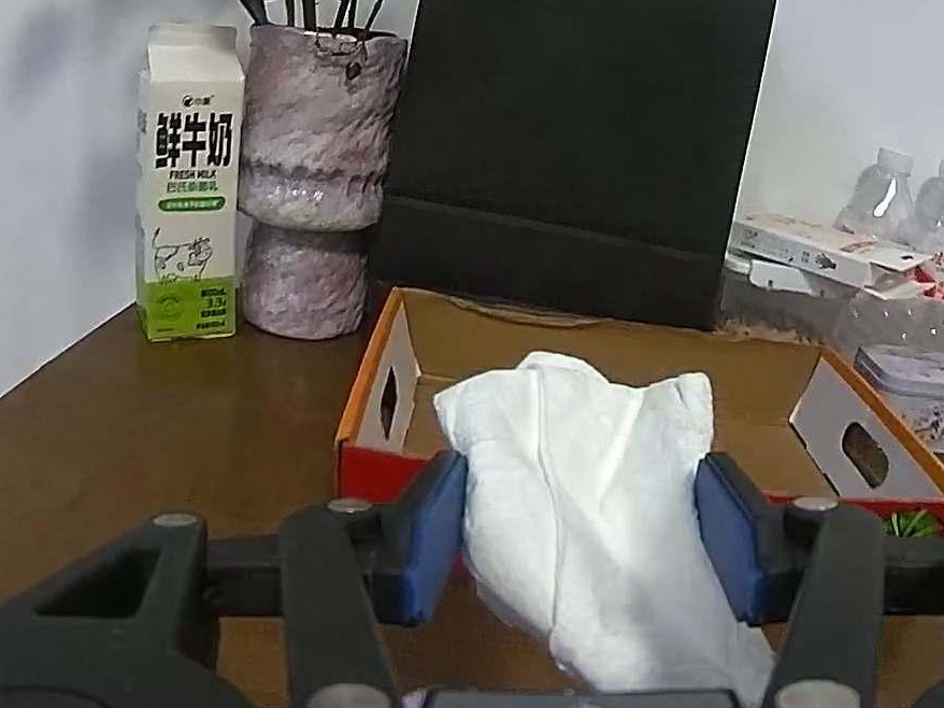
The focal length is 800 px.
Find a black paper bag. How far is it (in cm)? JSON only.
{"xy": [580, 97], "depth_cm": 56.2}
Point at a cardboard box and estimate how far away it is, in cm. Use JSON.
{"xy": [795, 412], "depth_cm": 61.2}
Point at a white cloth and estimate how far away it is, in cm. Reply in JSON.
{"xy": [580, 514], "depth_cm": 13.8}
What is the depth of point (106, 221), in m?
0.70
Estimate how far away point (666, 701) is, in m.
0.06
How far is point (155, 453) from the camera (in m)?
0.41
